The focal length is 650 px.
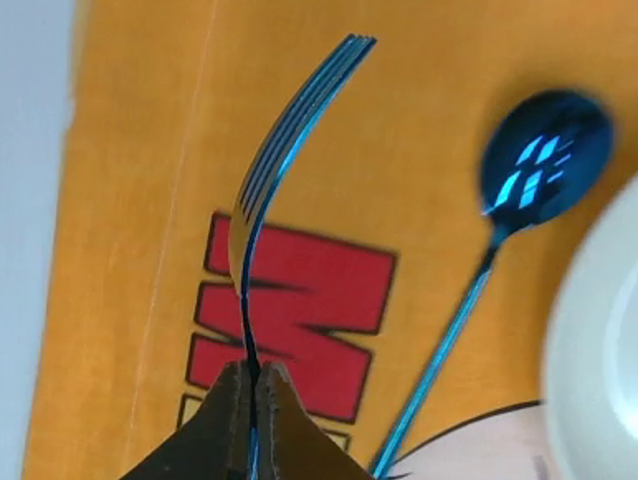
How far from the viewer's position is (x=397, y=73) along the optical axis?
0.802ft

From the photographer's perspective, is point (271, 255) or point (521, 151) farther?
point (271, 255)

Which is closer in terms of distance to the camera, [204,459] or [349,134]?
[204,459]

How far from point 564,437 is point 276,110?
0.167 meters

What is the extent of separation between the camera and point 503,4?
9.40 inches

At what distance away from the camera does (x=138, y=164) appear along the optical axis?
255mm

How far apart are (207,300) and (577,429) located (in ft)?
0.506

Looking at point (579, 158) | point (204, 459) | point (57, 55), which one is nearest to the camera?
point (204, 459)

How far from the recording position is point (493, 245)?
25.3 centimetres

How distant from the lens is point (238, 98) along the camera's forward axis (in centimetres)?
24.9

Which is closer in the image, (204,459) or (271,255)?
(204,459)

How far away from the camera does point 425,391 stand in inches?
10.38

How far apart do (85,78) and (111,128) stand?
0.022m

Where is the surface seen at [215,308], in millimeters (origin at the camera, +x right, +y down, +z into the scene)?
(-43, 28, 263)

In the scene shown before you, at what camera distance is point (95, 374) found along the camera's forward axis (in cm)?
27.2

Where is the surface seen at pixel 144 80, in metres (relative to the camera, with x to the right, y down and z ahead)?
(-0.068, -0.062, 0.250)

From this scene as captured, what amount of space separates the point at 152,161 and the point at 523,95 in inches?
5.51

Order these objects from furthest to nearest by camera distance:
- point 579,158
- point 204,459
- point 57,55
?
1. point 57,55
2. point 579,158
3. point 204,459

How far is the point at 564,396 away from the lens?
25.1 cm

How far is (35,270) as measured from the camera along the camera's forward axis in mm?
267

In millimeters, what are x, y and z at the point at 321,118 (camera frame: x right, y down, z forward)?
(0, -45, 248)

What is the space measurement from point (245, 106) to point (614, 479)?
8.01 inches

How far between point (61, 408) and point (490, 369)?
0.186 m
